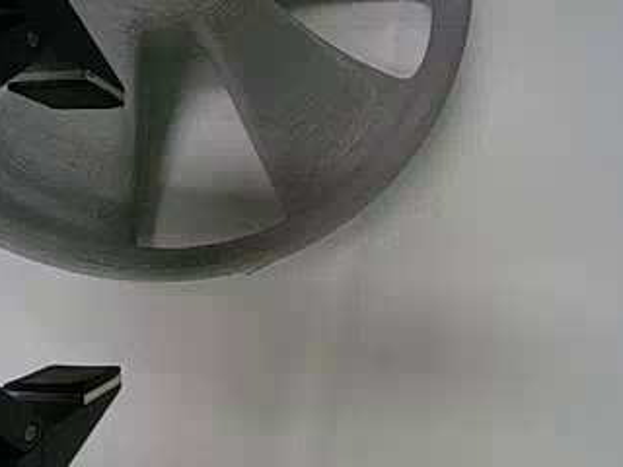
What depth does the camera see the wheel at <328, 146> at?

21.6 cm.

So how far away from us is the surface at <111, 117> in this picture?

20.2 cm.

How far away from the viewer does the surface at <238, 440> sit?

23.5 cm.

Camera distance of the surface at <491, 137>?

25.0 cm.

how far away is the surface at <304, 162> from the camera in this shot

21.7 cm.

Is the surface at <606, 431> nearer than 20 cm to the camera or not? Reply YES or NO.

NO.

For this image, determine the depth of the surface at <115, 415>.

22.7 cm.

